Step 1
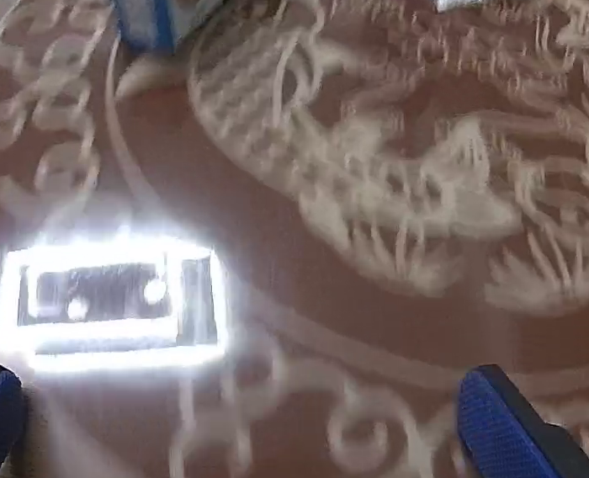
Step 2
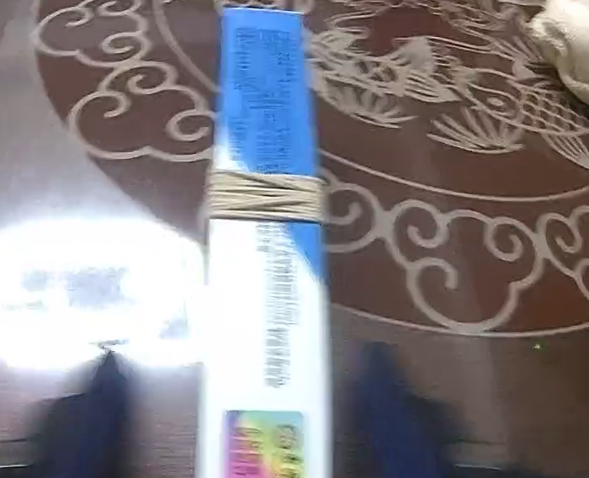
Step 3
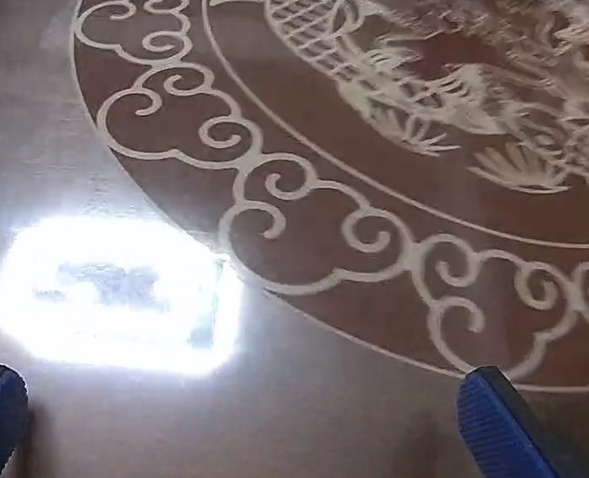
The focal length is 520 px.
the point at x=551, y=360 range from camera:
13.9 cm
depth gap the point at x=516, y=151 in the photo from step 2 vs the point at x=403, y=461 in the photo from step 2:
10.1 cm
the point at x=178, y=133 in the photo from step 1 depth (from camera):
15.0 cm
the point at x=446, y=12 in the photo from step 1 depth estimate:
19.3 cm
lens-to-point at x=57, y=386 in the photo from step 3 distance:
11.6 cm
